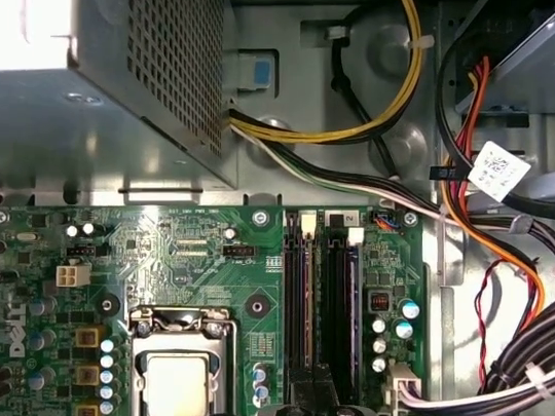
Q: In the actual world, the processor socket at (178, 380) is how far from the point at (315, 386)?
A: 8.6 cm
Q: In the actual world, pixel (390, 38) is how far from pixel (464, 206)?
A: 10.1 cm
Q: In the actual world, pixel (413, 270) is how far from pixel (302, 76)?
A: 11.4 cm
Q: In the actual world, pixel (473, 19) is how far from pixel (367, 396)?
A: 17.9 cm
Q: camera distance: pixel (390, 38) less than the point at (315, 386)?
A: no
